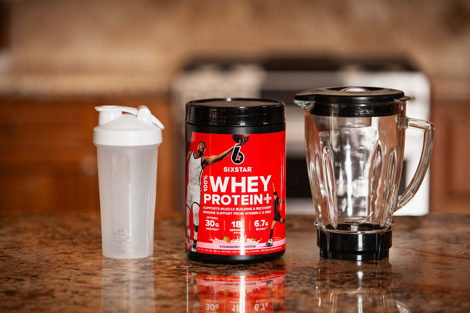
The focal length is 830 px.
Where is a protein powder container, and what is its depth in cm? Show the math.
Pixel: (236, 180)
Opposite edges: (234, 262), (236, 99)
Size in pixels = √((236 − 234)² + (262 − 99)²) = 163 px
Actual size ≈ 22.7 cm
Distance = focal length × actual size ÷ size in pixels = 830 × 22.7 ÷ 163 = 115.6 cm
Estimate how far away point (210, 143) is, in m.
1.14
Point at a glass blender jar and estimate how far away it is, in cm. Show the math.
Pixel: (357, 165)
Opposite edges: (357, 260), (359, 86)
Size in pixels = √((359 − 357)² + (260 − 86)²) = 174 px
Actual size ≈ 25.0 cm
Distance = focal length × actual size ÷ size in pixels = 830 × 25.0 ÷ 174 = 119.3 cm
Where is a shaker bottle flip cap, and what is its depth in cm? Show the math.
Pixel: (127, 127)
Opposite edges: (95, 127), (163, 128)
Size in pixels = √((163 − 95)² + (128 − 127)²) = 68 px
Actual size ≈ 9.8 cm
Distance = focal length × actual size ÷ size in pixels = 830 × 9.8 ÷ 68 = 119.6 cm
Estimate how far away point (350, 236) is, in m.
1.18
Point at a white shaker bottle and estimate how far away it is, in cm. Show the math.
Pixel: (127, 179)
Opposite edges: (127, 107), (127, 257)
Size in pixels = 257 − 107 = 150 px
Actual size ≈ 21.9 cm
Distance = focal length × actual size ÷ size in pixels = 830 × 21.9 ÷ 150 = 121.2 cm
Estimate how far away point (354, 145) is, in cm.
118.7
